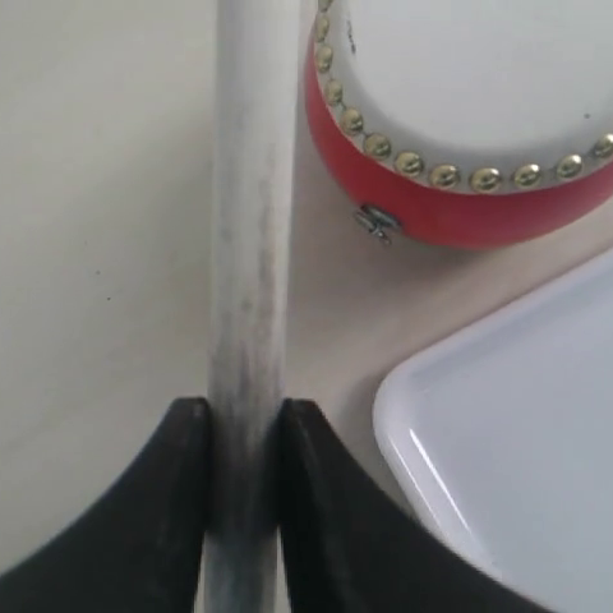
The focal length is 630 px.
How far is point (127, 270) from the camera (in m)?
0.354
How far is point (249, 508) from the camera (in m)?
0.113
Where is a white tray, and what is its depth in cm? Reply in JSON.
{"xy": [515, 428], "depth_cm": 28.6}
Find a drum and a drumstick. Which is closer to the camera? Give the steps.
Drum: at (478, 124), depth ~ 21.3 cm
Drumstick: at (256, 67), depth ~ 10.9 cm
Depths: 10.9 < 21.3
Closer to the camera: drumstick
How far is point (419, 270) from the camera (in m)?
0.313
